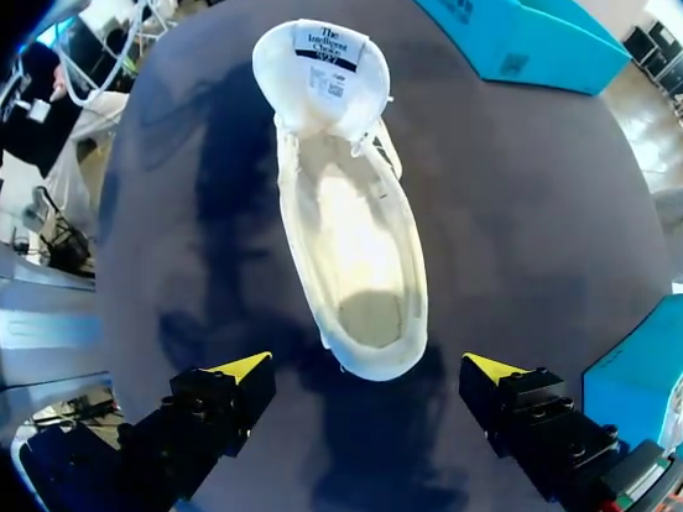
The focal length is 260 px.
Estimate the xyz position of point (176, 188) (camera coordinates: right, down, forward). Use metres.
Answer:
(-0.214, -0.087, 0.279)

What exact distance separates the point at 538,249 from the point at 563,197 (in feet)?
0.286

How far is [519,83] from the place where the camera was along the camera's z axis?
0.842ft

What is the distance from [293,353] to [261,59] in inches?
9.09

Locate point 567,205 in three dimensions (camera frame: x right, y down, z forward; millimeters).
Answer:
(269, -64, 222)

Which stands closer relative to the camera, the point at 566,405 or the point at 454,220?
the point at 566,405

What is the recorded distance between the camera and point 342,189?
23.2 cm

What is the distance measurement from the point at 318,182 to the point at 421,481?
330 millimetres

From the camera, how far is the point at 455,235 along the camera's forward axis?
0.766 feet

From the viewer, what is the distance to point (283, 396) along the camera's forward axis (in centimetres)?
22.5

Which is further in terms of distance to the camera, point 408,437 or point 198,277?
point 198,277

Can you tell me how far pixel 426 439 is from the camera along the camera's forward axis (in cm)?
20.2

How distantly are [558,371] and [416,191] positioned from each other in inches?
10.27

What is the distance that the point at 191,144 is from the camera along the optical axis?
0.289m

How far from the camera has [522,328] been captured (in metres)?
0.209

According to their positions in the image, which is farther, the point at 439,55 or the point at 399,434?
the point at 439,55

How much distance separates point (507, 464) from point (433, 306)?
0.226 m

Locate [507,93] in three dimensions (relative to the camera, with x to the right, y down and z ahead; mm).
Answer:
(223, -232, 255)

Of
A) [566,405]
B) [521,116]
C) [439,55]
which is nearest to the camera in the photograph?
[566,405]

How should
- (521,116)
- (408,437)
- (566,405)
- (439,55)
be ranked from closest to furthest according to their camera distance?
(566,405) → (408,437) → (521,116) → (439,55)

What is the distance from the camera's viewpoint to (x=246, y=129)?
281 millimetres

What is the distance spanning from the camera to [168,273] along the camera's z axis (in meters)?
0.260

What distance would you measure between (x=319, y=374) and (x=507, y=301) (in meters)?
0.196
